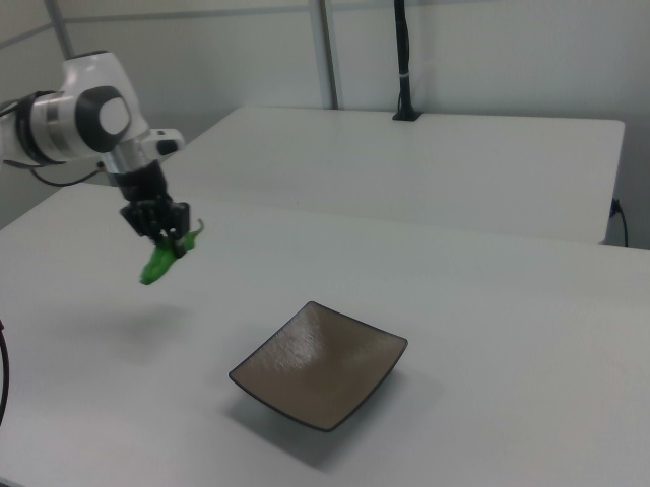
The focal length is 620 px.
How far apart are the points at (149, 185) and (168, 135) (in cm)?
8.5
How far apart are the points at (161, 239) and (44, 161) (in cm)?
26.0
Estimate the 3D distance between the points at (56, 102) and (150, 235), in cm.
29.7
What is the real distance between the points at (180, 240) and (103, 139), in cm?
25.9
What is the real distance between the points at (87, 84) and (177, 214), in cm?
24.6
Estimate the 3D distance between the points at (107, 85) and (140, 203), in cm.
21.6
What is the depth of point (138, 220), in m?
1.080
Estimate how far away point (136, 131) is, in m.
0.955
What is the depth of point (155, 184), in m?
1.002
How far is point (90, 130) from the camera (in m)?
0.843
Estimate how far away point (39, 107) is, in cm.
85.4
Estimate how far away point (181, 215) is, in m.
1.017
